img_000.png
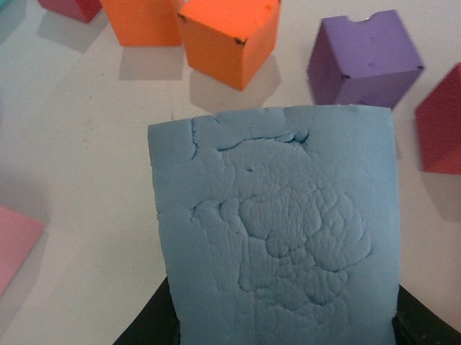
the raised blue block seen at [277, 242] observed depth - 6.7 cm
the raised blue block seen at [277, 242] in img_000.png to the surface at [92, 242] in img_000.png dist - 20.9 cm
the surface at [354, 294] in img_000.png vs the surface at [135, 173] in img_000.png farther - the surface at [135, 173] in img_000.png
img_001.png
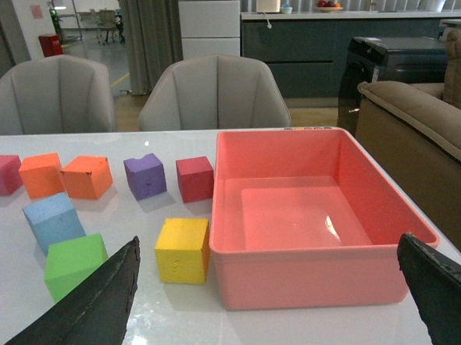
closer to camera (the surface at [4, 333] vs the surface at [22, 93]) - the surface at [4, 333]
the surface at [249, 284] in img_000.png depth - 6.7 cm
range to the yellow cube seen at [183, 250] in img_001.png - 37.9 cm
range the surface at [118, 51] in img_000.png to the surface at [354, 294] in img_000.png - 31.9 cm
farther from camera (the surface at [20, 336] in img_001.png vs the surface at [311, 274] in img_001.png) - the surface at [311, 274] in img_001.png
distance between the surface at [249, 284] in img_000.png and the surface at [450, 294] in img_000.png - 21.6 cm
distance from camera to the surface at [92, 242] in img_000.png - 23.7 cm
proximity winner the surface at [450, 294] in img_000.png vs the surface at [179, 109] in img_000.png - the surface at [450, 294] in img_000.png
